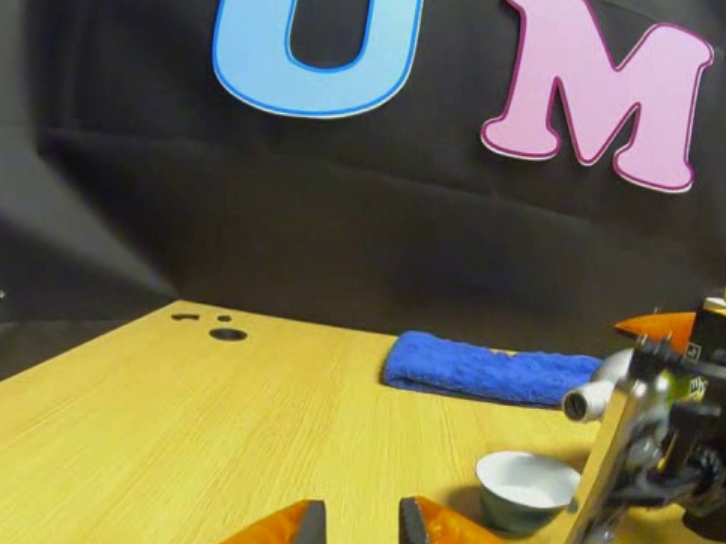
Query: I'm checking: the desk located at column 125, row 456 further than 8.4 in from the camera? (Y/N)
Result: Y.
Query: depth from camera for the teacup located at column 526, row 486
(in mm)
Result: Looks like 301 mm.
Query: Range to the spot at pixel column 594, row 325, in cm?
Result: About 72.1 cm.
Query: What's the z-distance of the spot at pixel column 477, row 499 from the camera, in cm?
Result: The camera is 32.6 cm from the spot at pixel column 477, row 499.
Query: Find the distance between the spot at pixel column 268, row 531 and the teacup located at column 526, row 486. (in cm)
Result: Around 25.6 cm, point to point.
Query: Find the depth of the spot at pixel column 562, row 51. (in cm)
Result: Estimated at 58.9 cm.
